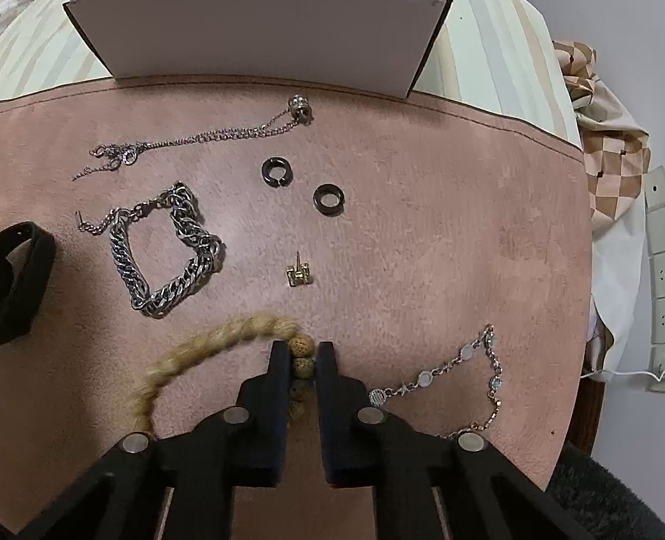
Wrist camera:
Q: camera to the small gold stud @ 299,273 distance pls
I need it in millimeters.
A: It's 130 mm away.
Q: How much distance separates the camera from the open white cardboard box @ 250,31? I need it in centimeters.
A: Looks like 11.7 cm.
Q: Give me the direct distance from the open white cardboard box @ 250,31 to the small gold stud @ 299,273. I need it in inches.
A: The distance is about 4.5 in.
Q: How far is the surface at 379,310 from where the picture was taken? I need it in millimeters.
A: Maybe 131 mm.
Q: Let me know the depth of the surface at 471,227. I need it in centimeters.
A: Roughly 14.2 cm.
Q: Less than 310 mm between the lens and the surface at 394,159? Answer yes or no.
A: Yes.
